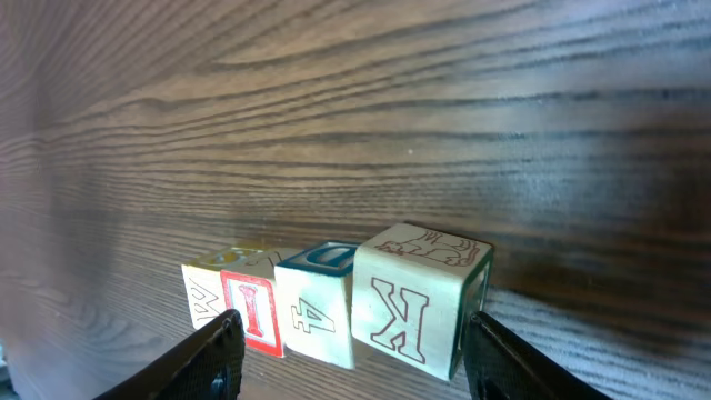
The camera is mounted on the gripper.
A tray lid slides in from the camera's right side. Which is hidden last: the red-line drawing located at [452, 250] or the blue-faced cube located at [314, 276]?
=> The blue-faced cube
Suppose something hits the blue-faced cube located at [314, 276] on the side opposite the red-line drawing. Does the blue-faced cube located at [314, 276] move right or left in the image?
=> Right
